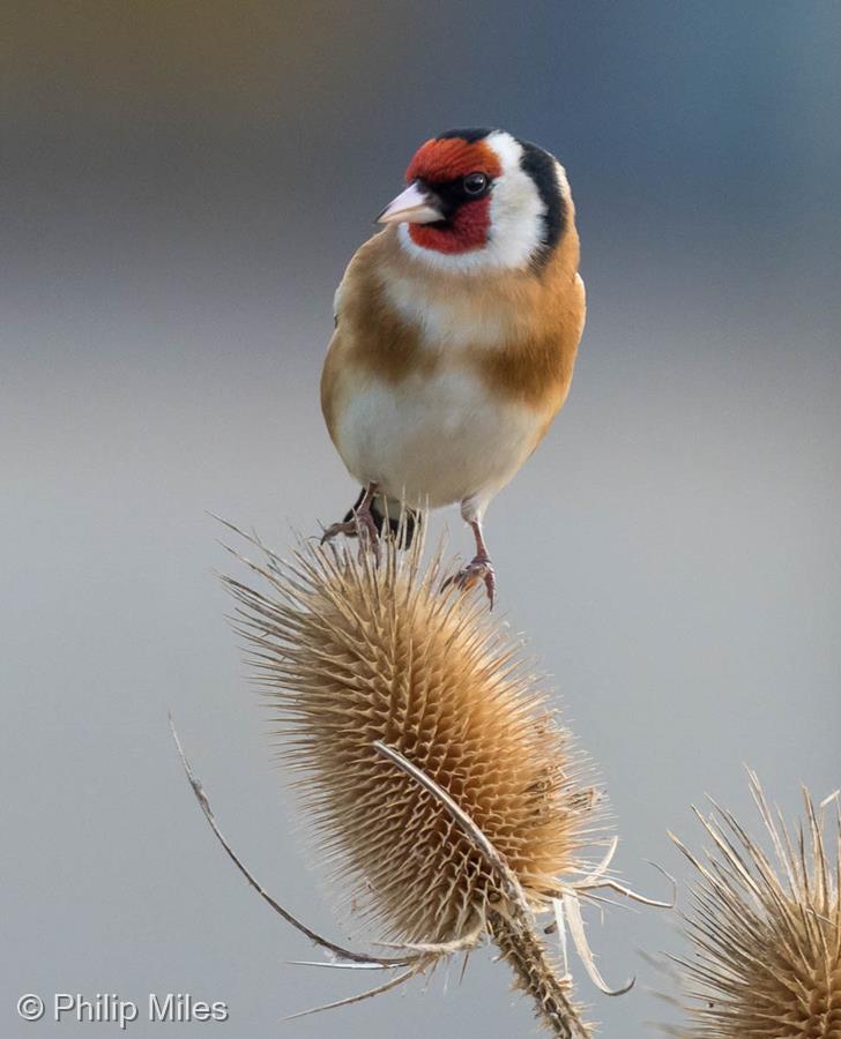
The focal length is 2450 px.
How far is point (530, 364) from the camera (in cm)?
48.7
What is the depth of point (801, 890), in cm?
35.3
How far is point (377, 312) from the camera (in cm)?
48.6
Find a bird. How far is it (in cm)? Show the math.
Pixel: (453, 336)
Edge pixels: (404, 540), (505, 132)
Size in pixels = √((505 − 404)² + (540 − 132)²) = 420 px
True size ≈ 8.3 cm
Distance = focal length × true size / size in pixels = 2450 × 8.3 / 420 = 48.4 cm
